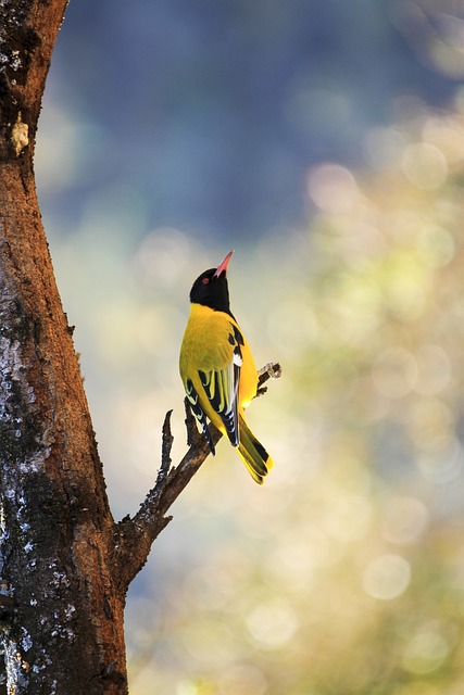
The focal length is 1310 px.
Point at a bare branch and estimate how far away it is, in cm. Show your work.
Location: (167, 489)
Edges: (122, 582), (270, 363)
Size in pixels = √((270 − 122)² + (582 − 363)²) = 264 px
Real size ≈ 20.0 cm
Depth = focal length × real size / size in pixels = 1310 × 20.0 / 264 = 99.2 cm
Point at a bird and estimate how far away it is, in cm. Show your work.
Location: (221, 368)
Edges: (201, 275), (258, 483)
Size in pixels = √((258 − 201)² + (483 − 275)²) = 216 px
Real size ≈ 19.8 cm
Depth = focal length × real size / size in pixels = 1310 × 19.8 / 216 = 120.1 cm
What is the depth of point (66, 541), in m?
0.923
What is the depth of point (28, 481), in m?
0.928
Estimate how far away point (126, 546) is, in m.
0.954
